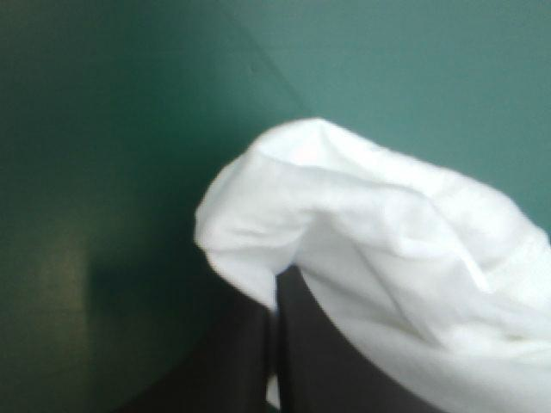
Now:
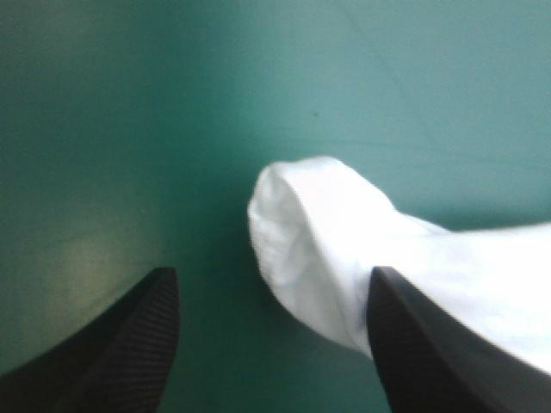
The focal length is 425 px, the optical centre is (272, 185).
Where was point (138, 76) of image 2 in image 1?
out of view
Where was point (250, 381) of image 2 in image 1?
out of view
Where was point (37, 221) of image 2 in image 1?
out of view
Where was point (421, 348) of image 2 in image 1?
on the gripper
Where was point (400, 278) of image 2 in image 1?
on the gripper
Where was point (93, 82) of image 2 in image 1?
out of view
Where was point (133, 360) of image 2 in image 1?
on the gripper
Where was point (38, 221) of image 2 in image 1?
out of view
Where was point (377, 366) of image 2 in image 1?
on the gripper
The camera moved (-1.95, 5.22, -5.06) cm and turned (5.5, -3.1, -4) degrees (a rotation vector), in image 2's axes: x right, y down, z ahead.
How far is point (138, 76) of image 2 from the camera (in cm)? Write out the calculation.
Match in image 1: out of view, so can't triangulate
Depth by eye: about 17.4 cm
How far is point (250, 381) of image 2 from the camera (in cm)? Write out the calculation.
Match in image 1: out of view, so can't triangulate
Depth by eye: about 17.1 cm
